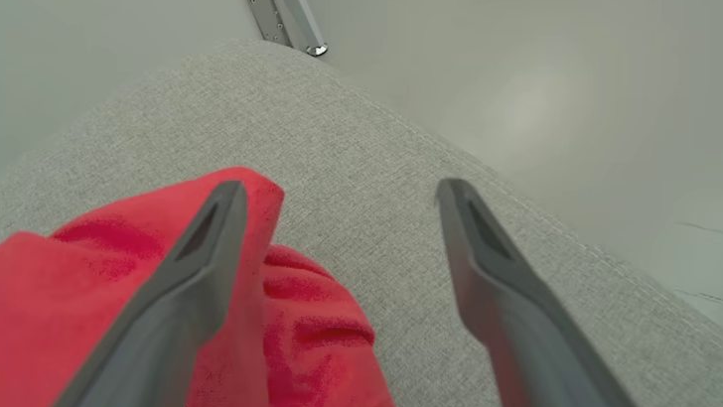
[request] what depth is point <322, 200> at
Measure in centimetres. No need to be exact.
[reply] 28cm
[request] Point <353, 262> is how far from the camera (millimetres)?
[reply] 263mm
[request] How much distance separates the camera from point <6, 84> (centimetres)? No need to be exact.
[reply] 48cm
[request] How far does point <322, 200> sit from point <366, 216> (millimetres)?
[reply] 27mm
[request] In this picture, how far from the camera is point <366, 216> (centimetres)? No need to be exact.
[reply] 27cm
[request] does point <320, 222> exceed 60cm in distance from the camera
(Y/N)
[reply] N
